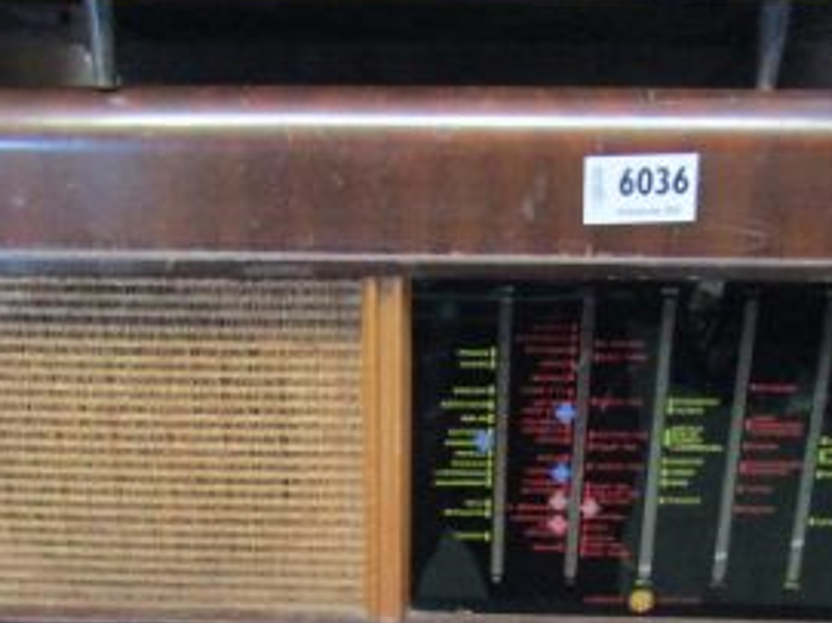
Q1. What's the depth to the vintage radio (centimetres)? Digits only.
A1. 53

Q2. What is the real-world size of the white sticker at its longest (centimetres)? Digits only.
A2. 4

